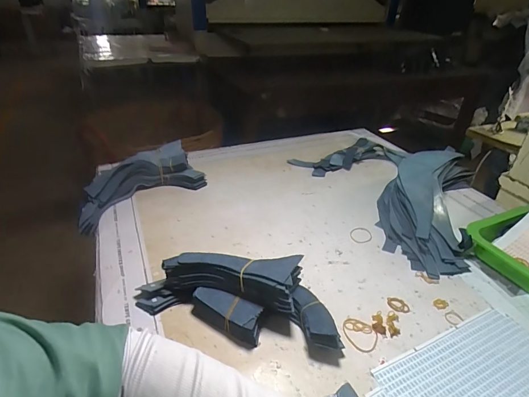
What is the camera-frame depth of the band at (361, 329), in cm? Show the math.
Edge pixels: (343, 334), (378, 334)
Real size parallel to the image plane ≈ 4.2 cm
Size in the image = 378 - 343 = 35 px
Focal length ≈ 340 px
Distance from the camera = focal length × real size / size in the image = 340 × 4.2 / 35 = 40.8 cm
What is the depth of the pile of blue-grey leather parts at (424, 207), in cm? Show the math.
Edge pixels: (434, 150), (434, 279)
Real size parallel to the image plane ≈ 23.8 cm
Size in the image = 279 - 150 = 129 px
Distance from the camera = focal length × real size / size in the image = 340 × 23.8 / 129 = 62.7 cm
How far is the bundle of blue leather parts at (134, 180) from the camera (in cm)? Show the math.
Edge pixels: (78, 227), (205, 174)
Real size parallel to the image plane ≈ 25.8 cm
Size in the image = √((205 - 78)² + (227 - 174)²) = 138 px
Distance from the camera = focal length × real size / size in the image = 340 × 25.8 / 138 = 63.6 cm
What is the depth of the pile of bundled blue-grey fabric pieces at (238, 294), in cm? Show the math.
Edge pixels: (135, 302), (326, 308)
Real size parallel to the image plane ≈ 23.4 cm
Size in the image = √((326 - 135)² + (308 - 302)²) = 191 px
Distance from the camera = focal length × real size / size in the image = 340 × 23.4 / 191 = 41.7 cm
